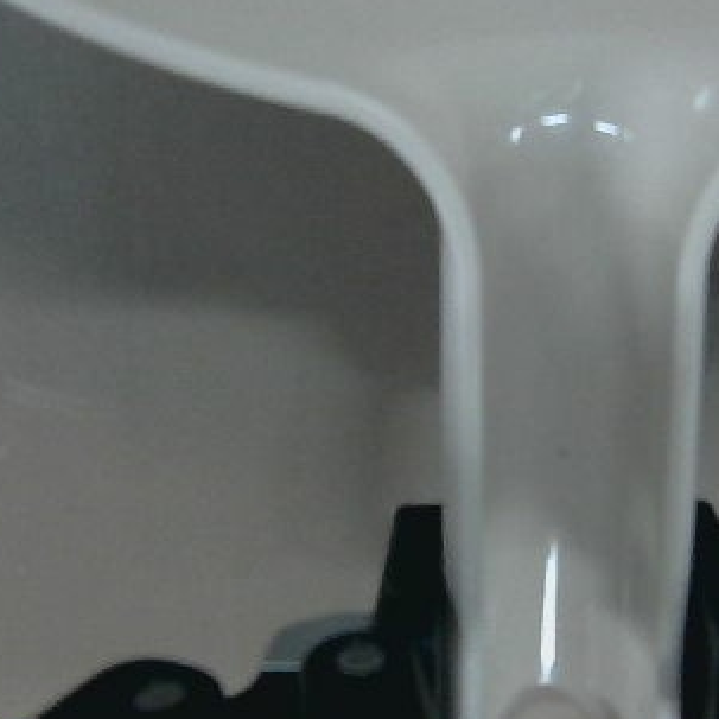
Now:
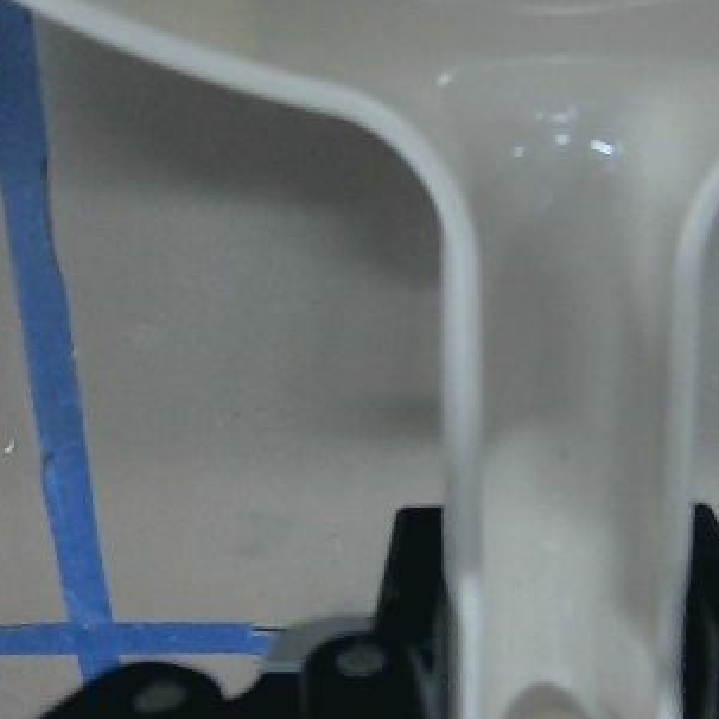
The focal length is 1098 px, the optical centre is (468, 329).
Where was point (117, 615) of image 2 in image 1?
out of view
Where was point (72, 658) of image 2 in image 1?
out of view
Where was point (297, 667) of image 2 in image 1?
on the gripper
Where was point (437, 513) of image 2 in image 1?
on the gripper
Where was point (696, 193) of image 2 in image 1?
moved
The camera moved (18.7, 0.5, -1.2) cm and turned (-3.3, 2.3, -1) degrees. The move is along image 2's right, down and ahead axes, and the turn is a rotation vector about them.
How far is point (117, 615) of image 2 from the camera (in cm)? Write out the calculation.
Same point in image 1: out of view, so can't triangulate
Depth by eye ≈ 25.0 cm
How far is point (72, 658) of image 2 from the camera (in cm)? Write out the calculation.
Same point in image 1: out of view, so can't triangulate
Depth by eye ≈ 25.5 cm
